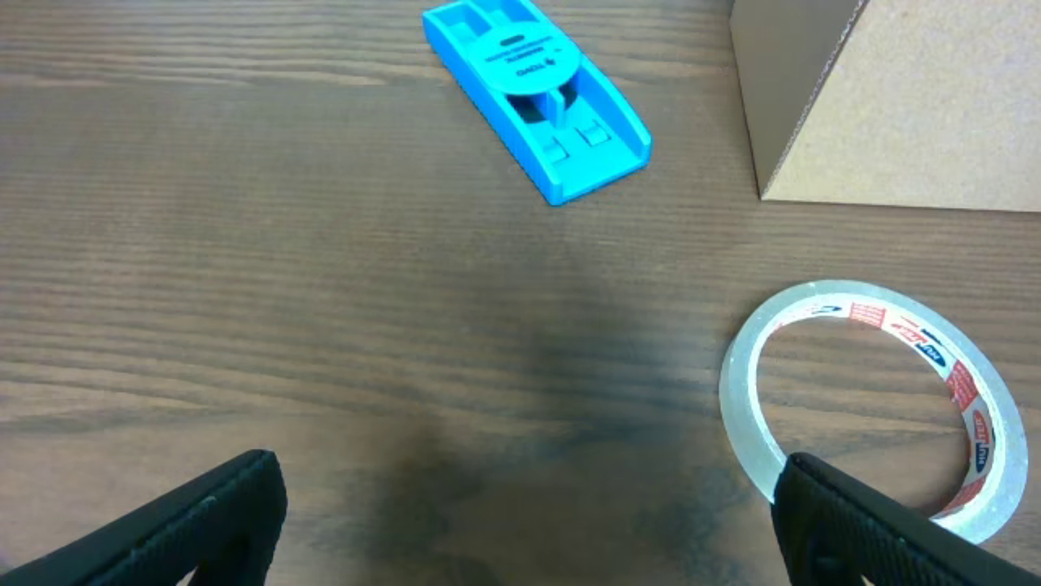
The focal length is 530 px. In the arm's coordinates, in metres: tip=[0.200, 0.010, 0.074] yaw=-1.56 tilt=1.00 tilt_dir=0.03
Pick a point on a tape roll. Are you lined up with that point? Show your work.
Tape roll: pixel (848, 300)
Spot straight below the gripper: (529, 538)
Offset right in the picture ~ 0.120 m
Offset up in the picture ~ 0.080 m
Picture right, in the arm's axes = (cos(yaw), sin(yaw)) = (cos(-1.56), sin(-1.56)) = (0.011, -1.000)
Picture up, in the arm's axes = (-sin(yaw), cos(yaw)) = (1.000, 0.011)
Move = offset right * picture right + offset up * picture up = 0.120 * (0.011, -1.000) + 0.080 * (1.000, 0.011) = (0.081, -0.119) m
Goal = tip + move = (0.200, 0.010) + (0.081, -0.119) = (0.281, -0.109) m
Length of the move = sqrt(0.081**2 + (-0.119)**2) = 0.144 m
Lined up (within 0.02 m)? 0.144 >= 0.02, so no
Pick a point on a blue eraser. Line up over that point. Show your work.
Blue eraser: pixel (558, 113)
Spot straight below the gripper: (529, 538)
Offset right in the picture ~ 0.014 m
Offset up in the picture ~ 0.176 m
Picture right, in the arm's axes = (cos(yaw), sin(yaw)) = (cos(-1.56), sin(-1.56)) = (0.011, -1.000)
Picture up, in the arm's axes = (-sin(yaw), cos(yaw)) = (1.000, 0.011)
Move = offset right * picture right + offset up * picture up = 0.014 * (0.011, -1.000) + 0.176 * (1.000, 0.011) = (0.176, -0.012) m
Goal = tip + move = (0.200, 0.010) + (0.176, -0.012) = (0.376, -0.002) m
Length of the move = sqrt(0.176**2 + (-0.012)**2) = 0.176 m
Lined up to begin with (within 0.02 m)? 0.176 >= 0.02, so no
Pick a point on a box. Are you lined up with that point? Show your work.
Box: pixel (890, 83)
Spot straight below the gripper: (529, 538)
Offset right in the picture ~ 0.122 m
Offset up in the picture ~ 0.132 m
Picture right, in the arm's axes = (cos(yaw), sin(yaw)) = (cos(-1.56), sin(-1.56)) = (0.011, -1.000)
Picture up, in the arm's axes = (-sin(yaw), cos(yaw)) = (1.000, 0.011)
Move = offset right * picture right + offset up * picture up = 0.122 * (0.011, -1.000) + 0.132 * (1.000, 0.011) = (0.133, -0.121) m
Goal = tip + move = (0.200, 0.010) + (0.133, -0.121) = (0.333, -0.111) m
Length of the move = sqrt(0.133**2 + (-0.121)**2) = 0.180 m
Lined up (within 0.02 m)? 0.180 >= 0.02, so no
